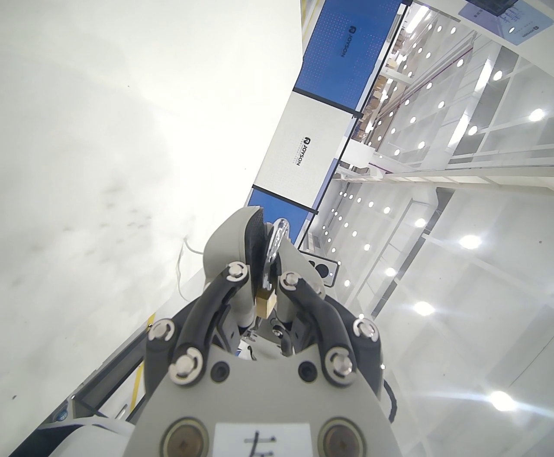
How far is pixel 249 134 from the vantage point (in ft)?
1.32

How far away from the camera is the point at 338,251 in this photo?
298.08 inches

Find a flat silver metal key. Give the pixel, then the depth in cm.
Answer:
(275, 236), 11.9 cm

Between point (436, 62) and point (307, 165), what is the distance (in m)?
6.11

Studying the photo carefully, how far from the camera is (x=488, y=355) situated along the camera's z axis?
122.91 inches

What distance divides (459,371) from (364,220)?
4.56m

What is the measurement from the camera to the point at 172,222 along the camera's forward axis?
0.27 meters

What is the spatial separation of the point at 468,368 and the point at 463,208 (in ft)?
10.03

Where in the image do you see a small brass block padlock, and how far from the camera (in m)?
[264, 304], 0.122 m

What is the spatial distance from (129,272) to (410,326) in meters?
5.71

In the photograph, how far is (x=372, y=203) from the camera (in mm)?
6828

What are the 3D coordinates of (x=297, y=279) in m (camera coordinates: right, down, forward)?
(0.012, 0.023, 0.093)

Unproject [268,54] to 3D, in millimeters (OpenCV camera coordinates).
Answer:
(-2, -270, 309)

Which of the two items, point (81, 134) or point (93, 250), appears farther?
point (93, 250)

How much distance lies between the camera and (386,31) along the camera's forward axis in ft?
6.70

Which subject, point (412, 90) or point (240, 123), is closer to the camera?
point (240, 123)

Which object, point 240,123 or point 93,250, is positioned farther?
point 240,123

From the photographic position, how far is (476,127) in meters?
3.96

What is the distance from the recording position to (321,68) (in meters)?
2.28
